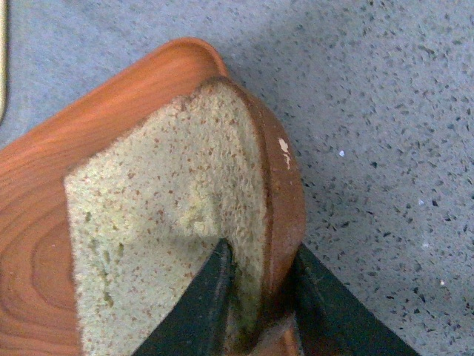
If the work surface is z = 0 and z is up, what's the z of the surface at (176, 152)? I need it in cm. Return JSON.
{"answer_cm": 3.8}
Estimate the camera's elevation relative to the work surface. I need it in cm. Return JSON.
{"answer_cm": 13.2}
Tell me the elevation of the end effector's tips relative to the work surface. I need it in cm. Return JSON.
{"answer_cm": 3.7}
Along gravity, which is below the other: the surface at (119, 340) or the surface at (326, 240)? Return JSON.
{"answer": "surface at (326, 240)"}
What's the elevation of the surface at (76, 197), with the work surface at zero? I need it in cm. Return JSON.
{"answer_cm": 2.8}
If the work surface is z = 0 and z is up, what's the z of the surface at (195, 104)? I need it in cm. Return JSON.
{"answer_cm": 4.2}
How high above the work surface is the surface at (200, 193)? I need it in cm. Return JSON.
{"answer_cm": 4.1}
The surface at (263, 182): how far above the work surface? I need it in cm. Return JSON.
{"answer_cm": 5.6}
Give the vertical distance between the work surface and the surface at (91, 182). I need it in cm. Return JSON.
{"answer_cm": 3.0}
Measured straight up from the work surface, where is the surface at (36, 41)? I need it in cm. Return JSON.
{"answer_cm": 0.0}
